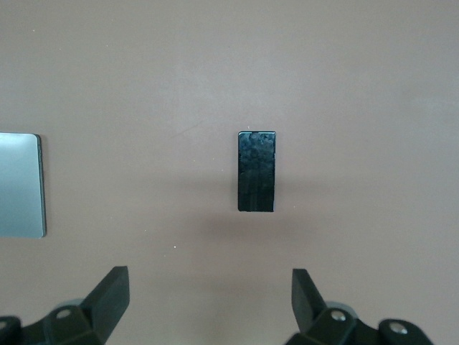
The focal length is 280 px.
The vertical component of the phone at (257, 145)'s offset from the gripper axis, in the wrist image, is 7.0 centimeters up.
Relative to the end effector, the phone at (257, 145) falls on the right.
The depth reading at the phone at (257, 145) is 53.5 centimeters.
